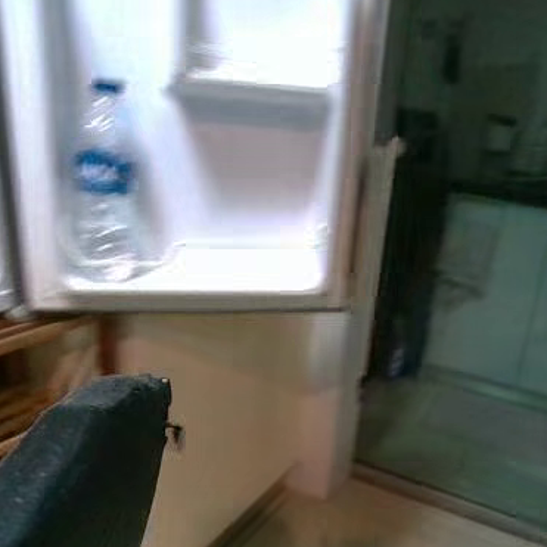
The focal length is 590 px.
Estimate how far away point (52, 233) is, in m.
0.653
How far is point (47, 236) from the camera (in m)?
0.659
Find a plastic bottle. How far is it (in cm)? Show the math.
Position in the image: (102, 248)
Opposite edges: (103, 80), (103, 280)
Span in the image = 280 - 80 = 200 px
Actual span ≈ 20.6 cm
Depth = focal length * actual span / span in the image = 590 * 20.6 / 200 = 60.8 cm
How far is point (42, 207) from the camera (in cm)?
64.9
